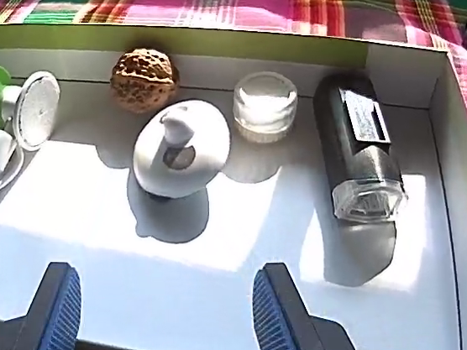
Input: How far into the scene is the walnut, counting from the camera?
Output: 21.7 centimetres
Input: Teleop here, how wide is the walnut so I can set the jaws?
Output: 3.0 centimetres
